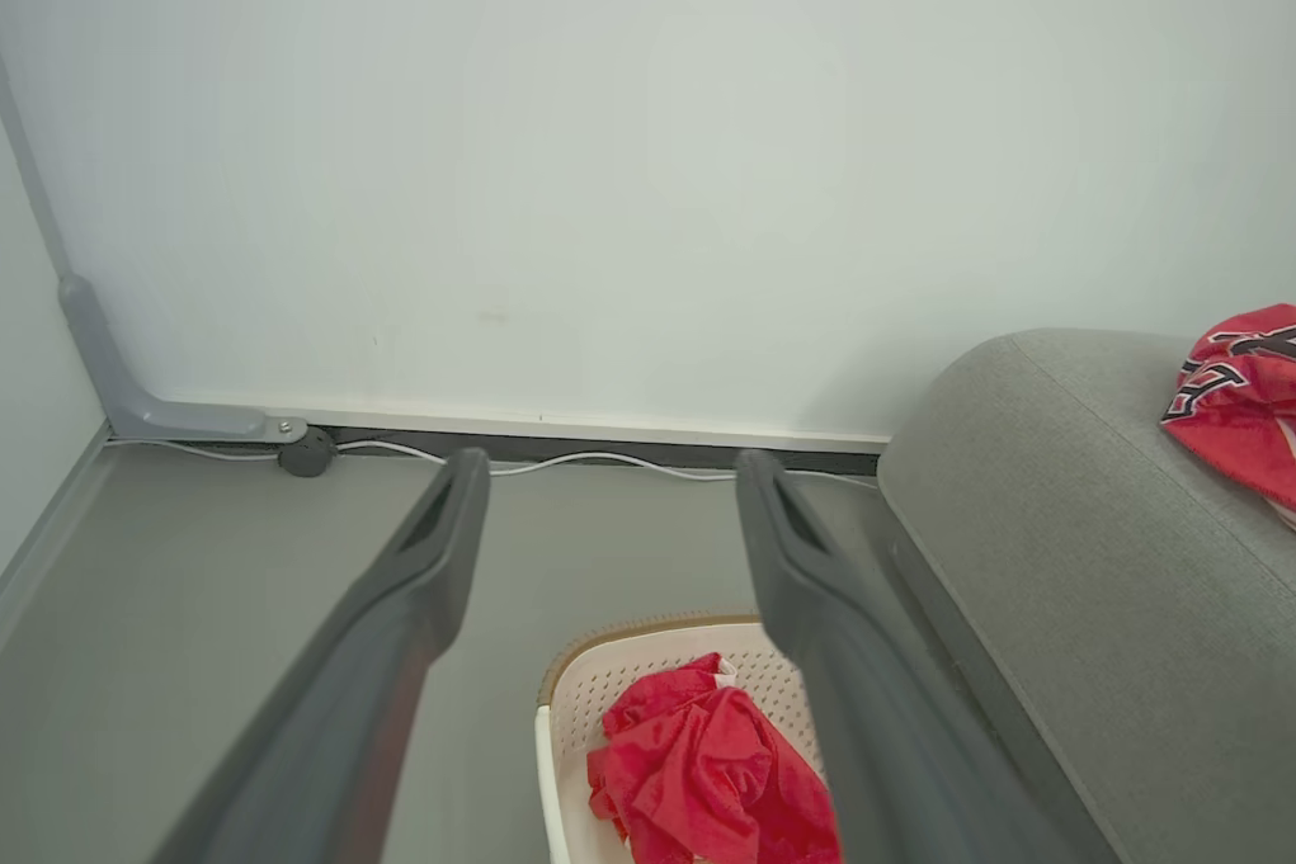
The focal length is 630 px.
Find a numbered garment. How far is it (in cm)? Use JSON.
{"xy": [1286, 407], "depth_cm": 40.0}
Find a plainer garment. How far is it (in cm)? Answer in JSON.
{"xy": [706, 788], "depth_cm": 40.1}
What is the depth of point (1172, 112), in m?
0.56
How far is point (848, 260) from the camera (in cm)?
62.9
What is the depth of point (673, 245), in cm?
59.4
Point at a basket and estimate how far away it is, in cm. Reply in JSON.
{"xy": [626, 651], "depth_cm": 45.2}
